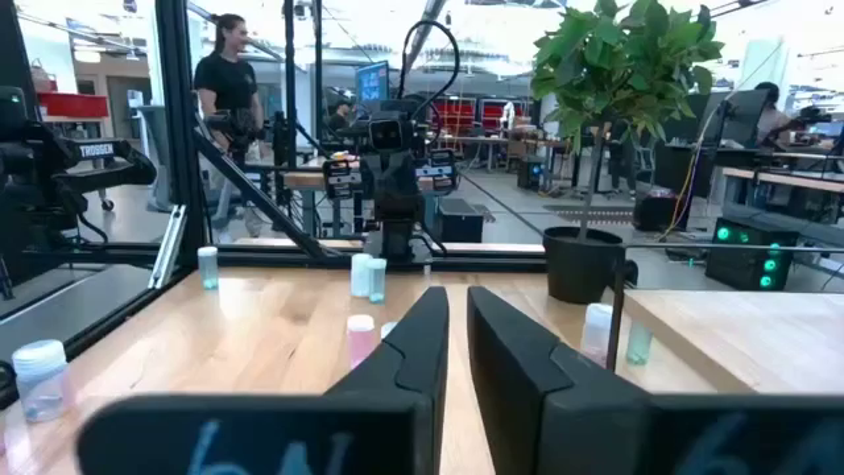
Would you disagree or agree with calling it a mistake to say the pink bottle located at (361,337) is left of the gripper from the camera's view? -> Disagree
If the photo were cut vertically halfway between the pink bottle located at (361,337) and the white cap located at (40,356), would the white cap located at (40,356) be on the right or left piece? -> Left
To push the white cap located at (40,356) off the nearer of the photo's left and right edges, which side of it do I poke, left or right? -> Right
